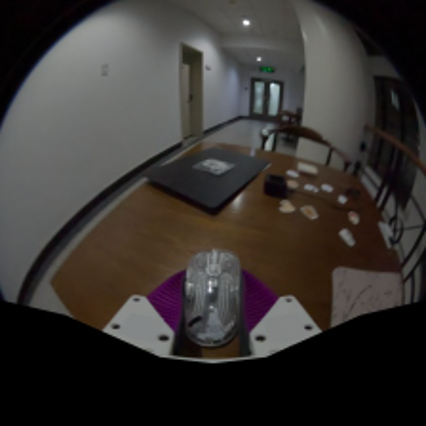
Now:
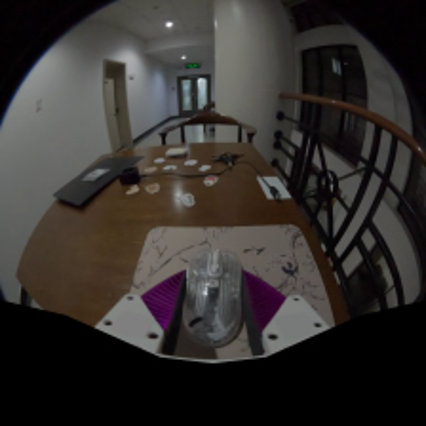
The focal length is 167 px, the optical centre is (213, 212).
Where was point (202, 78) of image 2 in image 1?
[275, 84]
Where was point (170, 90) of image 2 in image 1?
[243, 89]
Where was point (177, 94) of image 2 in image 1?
[250, 94]
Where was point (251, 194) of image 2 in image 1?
[381, 242]
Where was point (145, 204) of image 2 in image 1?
[313, 233]
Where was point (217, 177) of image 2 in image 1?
[357, 216]
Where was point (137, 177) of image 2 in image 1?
[286, 191]
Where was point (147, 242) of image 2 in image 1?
[335, 284]
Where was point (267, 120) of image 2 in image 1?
[351, 148]
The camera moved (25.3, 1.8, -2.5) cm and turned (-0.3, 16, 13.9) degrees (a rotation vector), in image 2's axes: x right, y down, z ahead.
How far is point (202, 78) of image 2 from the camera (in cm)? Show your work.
In image 1: (275, 84)
Lens distortion: too large to triangulate
Estimated depth ≈ 481.3 cm
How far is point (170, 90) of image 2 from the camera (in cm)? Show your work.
In image 1: (243, 89)
Lens distortion: too large to triangulate
Estimated depth ≈ 506.0 cm
